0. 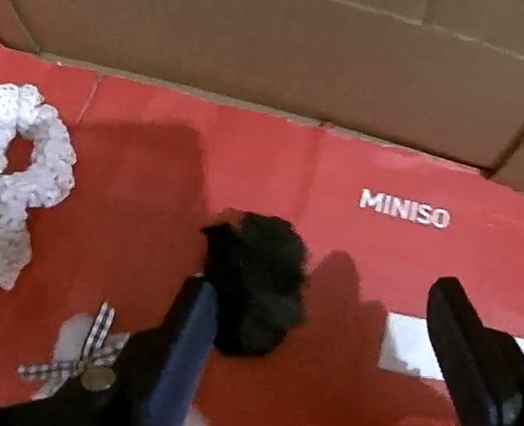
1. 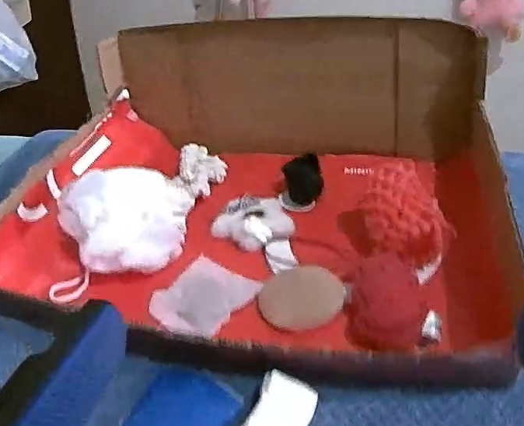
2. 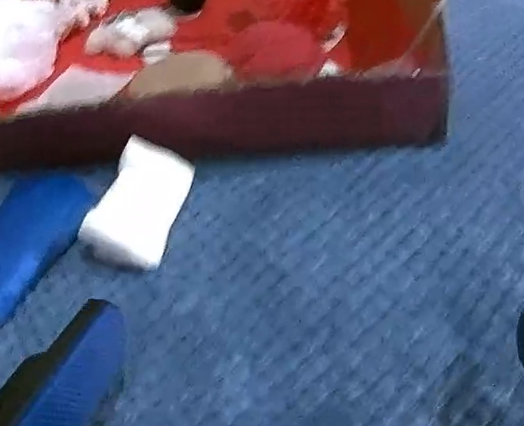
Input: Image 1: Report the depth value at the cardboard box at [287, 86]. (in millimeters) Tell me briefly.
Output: 435mm, roughly.
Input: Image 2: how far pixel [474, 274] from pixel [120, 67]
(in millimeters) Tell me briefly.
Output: Just about 238mm.
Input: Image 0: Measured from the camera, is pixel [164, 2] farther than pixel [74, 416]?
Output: yes
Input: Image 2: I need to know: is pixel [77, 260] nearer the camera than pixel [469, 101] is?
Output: yes
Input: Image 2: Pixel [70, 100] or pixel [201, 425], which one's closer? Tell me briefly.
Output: Closer: pixel [201, 425]
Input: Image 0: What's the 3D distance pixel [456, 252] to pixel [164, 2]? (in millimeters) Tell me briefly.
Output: Around 139mm.
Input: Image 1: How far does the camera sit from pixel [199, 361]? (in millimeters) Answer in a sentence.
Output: The camera is 270mm from pixel [199, 361].
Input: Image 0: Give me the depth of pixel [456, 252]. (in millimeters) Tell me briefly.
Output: 169mm.
